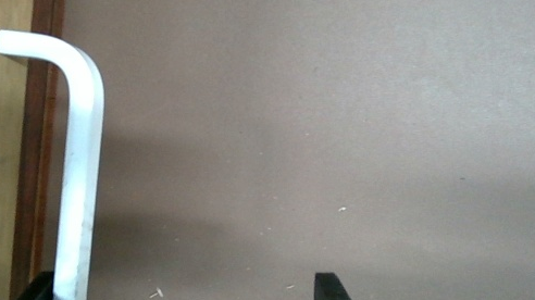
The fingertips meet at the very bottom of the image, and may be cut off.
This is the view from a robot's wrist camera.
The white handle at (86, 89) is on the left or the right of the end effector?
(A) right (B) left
(B) left
